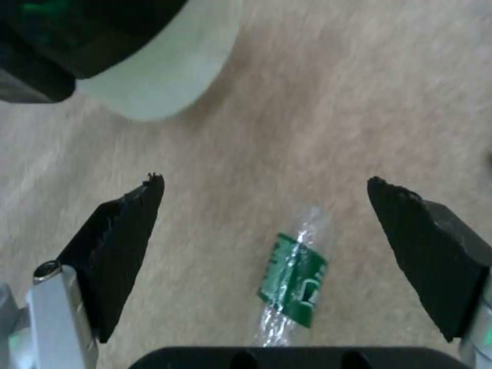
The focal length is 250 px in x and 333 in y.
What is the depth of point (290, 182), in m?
0.334
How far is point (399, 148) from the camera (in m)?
0.324
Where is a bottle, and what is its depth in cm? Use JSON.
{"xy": [290, 279], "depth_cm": 24.5}
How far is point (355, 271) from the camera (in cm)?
29.0
